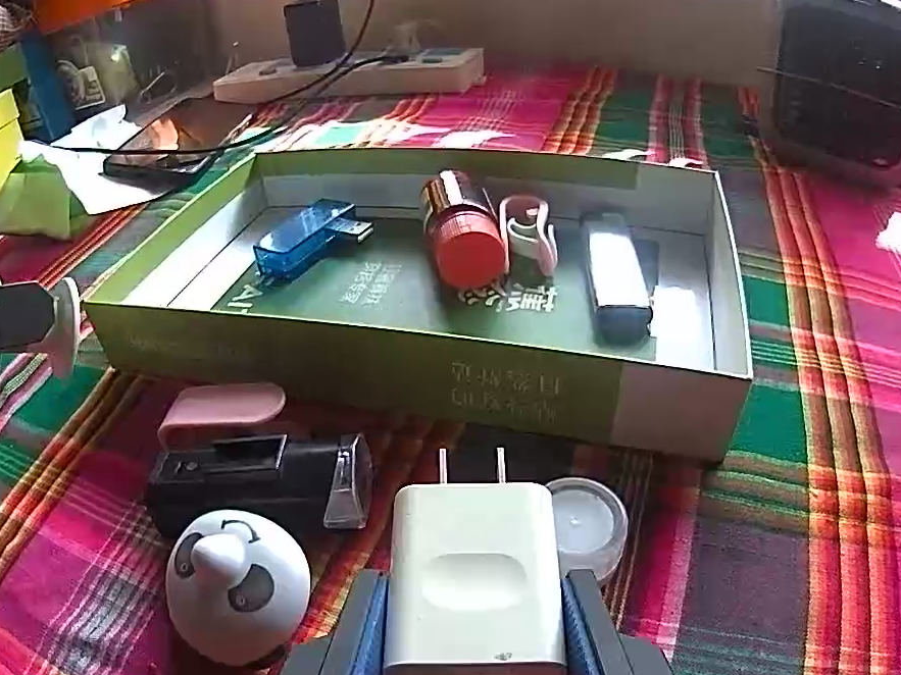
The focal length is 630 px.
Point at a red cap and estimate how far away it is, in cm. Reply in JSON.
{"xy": [468, 246], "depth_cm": 23.9}
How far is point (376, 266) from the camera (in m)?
0.275
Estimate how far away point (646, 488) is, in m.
0.183
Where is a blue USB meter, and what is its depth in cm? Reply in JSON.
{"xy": [298, 242], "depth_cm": 26.8}
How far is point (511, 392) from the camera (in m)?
0.190
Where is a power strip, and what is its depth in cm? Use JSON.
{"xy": [440, 66], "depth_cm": 46.1}
